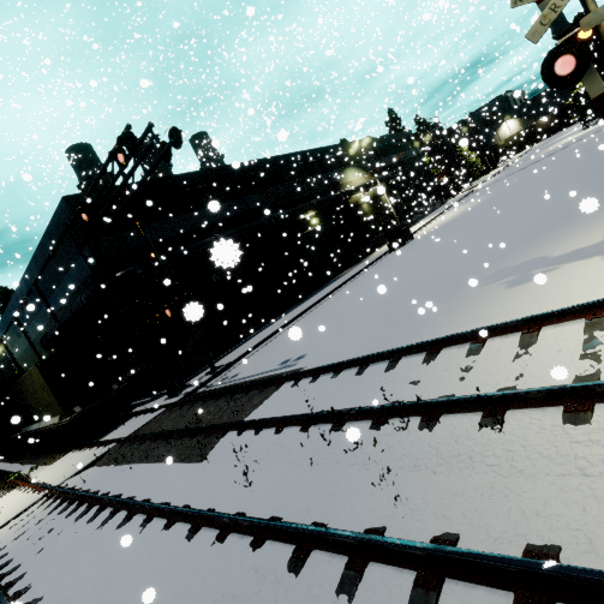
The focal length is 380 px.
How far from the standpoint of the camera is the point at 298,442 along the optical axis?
683cm

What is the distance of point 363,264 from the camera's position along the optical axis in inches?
1168

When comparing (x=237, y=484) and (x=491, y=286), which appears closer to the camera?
(x=237, y=484)

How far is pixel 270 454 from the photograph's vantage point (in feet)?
23.2

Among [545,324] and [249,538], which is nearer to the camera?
[249,538]

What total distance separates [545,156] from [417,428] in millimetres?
48173

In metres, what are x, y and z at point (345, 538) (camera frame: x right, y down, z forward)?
(0.41, 2.22, 3.73)

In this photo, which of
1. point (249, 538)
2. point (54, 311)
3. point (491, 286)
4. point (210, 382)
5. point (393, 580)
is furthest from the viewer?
point (54, 311)

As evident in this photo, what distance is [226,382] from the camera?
1573 centimetres

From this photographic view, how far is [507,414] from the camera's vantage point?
14.5ft

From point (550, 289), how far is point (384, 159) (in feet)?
131

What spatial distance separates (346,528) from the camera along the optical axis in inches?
161

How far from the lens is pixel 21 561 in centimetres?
831

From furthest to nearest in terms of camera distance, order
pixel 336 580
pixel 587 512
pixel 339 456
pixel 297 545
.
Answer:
pixel 339 456, pixel 297 545, pixel 336 580, pixel 587 512

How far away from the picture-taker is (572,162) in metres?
24.8

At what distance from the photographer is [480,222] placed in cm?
2074

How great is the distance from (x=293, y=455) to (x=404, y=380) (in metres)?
2.32

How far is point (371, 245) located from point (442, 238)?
13.4 meters

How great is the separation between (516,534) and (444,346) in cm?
428

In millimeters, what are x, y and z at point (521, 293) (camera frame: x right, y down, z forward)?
(4749, -202, 8232)

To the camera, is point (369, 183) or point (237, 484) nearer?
point (237, 484)

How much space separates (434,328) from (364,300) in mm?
7872

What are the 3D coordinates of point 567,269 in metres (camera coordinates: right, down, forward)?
(5.70, -0.72, 8.15)
